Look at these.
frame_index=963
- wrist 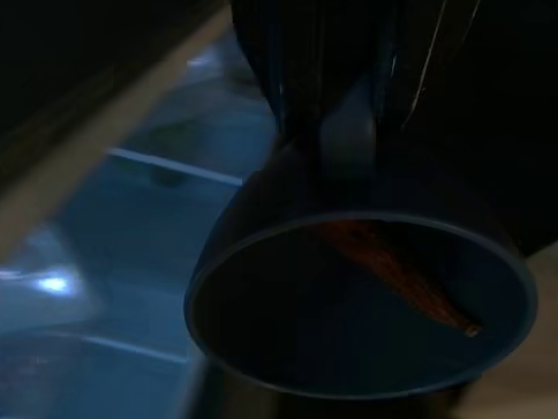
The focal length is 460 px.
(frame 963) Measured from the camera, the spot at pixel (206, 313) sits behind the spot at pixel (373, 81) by 3.9 cm.
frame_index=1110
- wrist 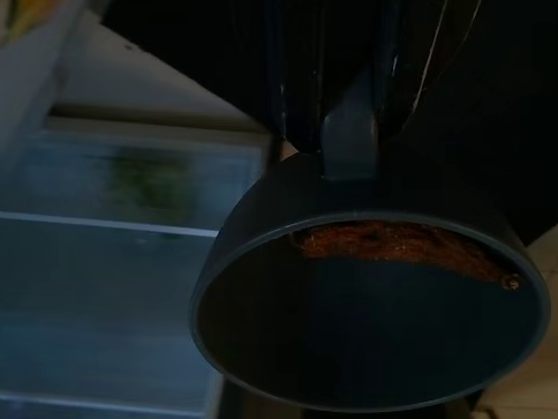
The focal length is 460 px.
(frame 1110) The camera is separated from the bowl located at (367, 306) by 16.7 cm.
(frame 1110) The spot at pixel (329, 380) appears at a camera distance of 15.3 cm.
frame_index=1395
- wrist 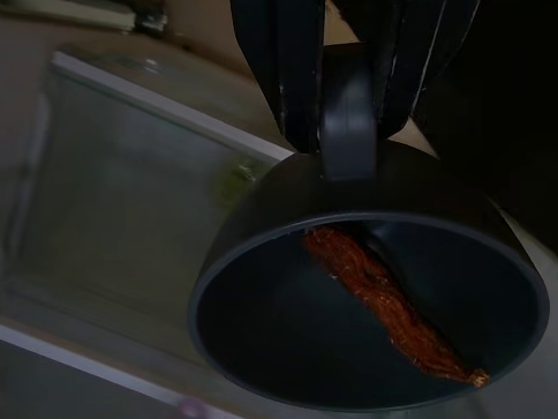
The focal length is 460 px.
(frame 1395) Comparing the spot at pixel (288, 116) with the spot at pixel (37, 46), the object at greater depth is the spot at pixel (37, 46).
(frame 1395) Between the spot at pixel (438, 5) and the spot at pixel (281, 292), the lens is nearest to the spot at pixel (438, 5).
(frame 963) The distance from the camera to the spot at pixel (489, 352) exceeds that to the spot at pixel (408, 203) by 4.0 cm.
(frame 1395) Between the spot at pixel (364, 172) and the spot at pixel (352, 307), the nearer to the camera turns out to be the spot at pixel (364, 172).
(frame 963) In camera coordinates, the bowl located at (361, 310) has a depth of 15.4 cm.
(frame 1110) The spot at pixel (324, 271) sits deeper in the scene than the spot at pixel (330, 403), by 2.6 cm.
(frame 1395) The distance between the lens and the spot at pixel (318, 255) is 14.5 cm.
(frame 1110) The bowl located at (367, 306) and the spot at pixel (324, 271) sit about 2.0 cm from each other.
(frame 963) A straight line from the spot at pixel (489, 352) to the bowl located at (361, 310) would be 4.5 cm long.
